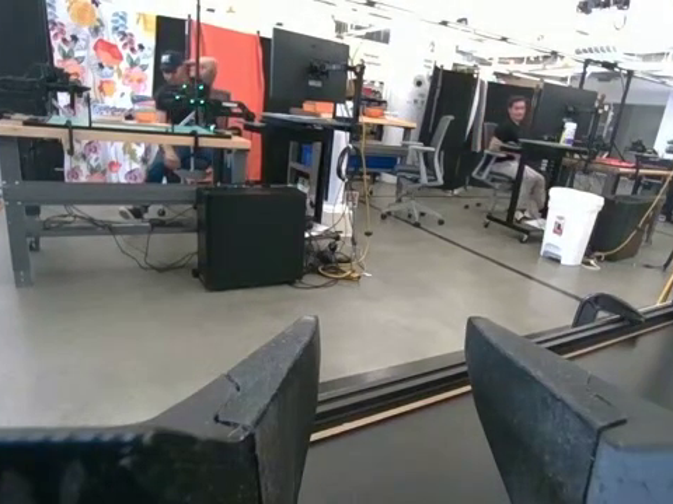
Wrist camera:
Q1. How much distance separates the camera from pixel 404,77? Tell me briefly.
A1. From the lens, pixel 404,77 is about 4.85 m away.

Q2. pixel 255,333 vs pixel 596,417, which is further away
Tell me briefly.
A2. Of pixel 255,333 and pixel 596,417, the one with the larger depth is pixel 255,333.

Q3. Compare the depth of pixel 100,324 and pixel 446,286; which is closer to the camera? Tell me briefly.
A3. Of the two, pixel 100,324 and pixel 446,286, the one nearest the camera is pixel 100,324.

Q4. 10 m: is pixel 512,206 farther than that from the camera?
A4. no

